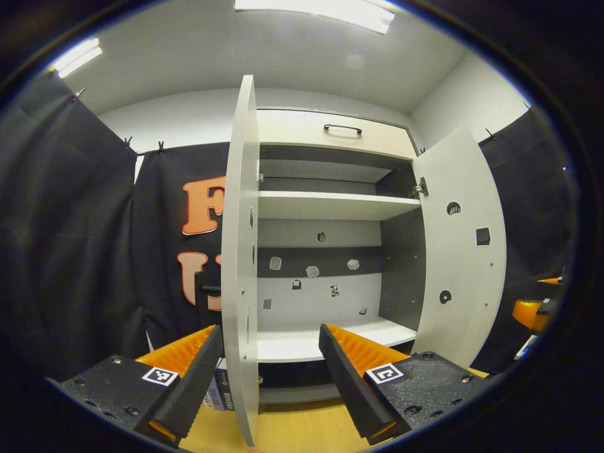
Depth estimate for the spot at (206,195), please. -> 0.369 metres.
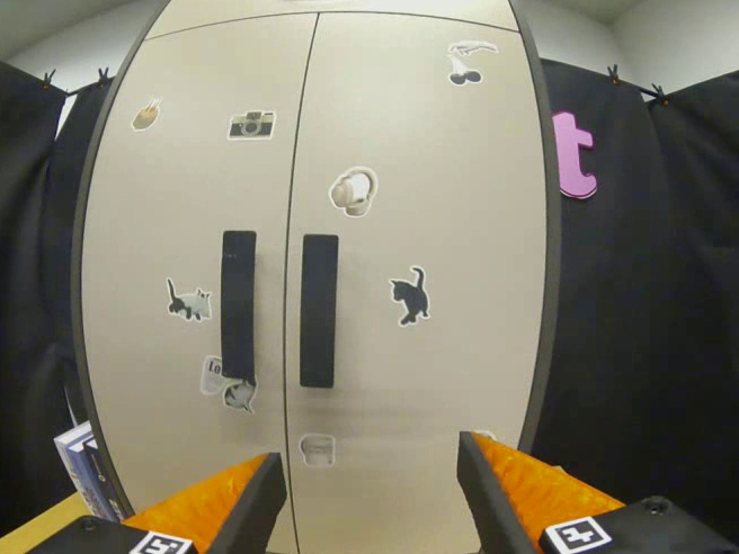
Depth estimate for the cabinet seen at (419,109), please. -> 0.344 metres.
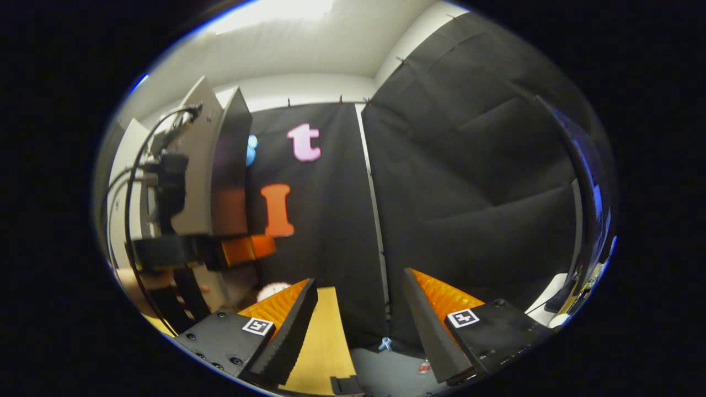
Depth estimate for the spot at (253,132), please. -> 1.010 metres.
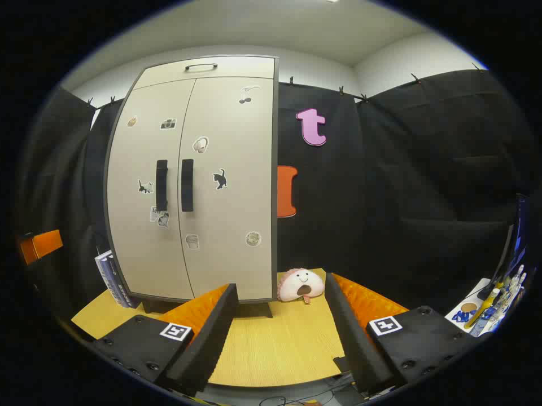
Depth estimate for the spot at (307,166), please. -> 1.057 metres.
